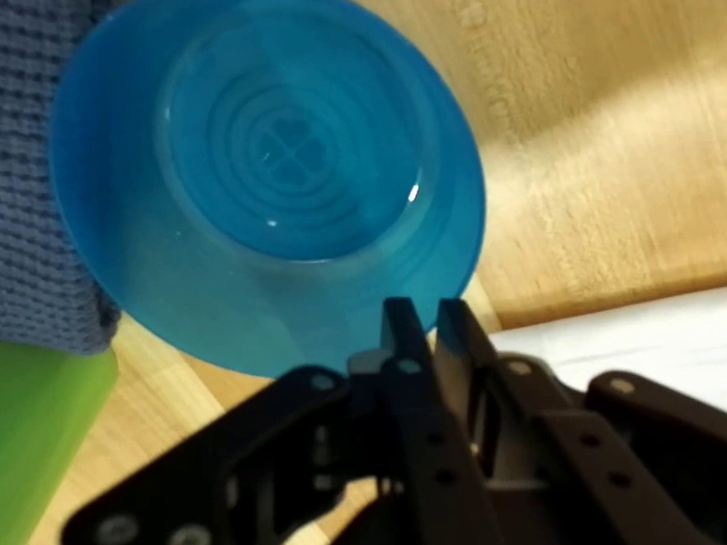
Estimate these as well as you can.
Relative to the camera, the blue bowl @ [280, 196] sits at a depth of 0.207 metres.
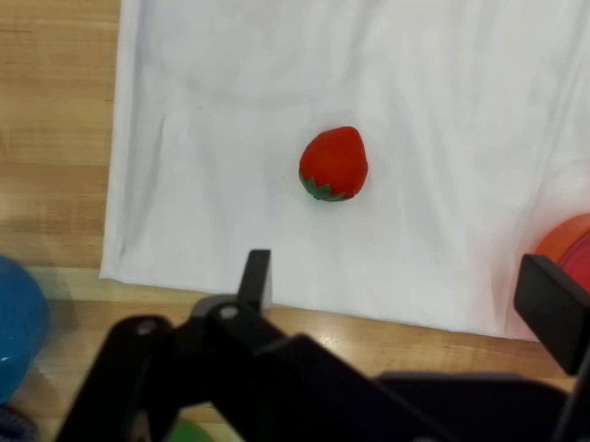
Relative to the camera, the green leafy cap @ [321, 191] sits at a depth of 0.295 metres.
